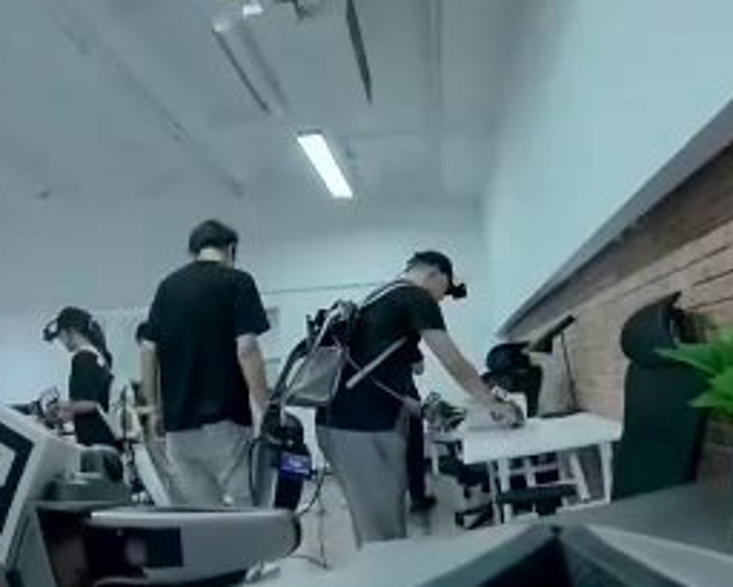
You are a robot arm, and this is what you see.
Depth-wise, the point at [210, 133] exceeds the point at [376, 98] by 77 cm.
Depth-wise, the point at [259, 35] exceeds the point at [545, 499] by 119 cm.
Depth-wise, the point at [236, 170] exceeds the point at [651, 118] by 419 cm.
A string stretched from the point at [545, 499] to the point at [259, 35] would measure 267 cm.
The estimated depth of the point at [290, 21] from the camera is 226 cm.
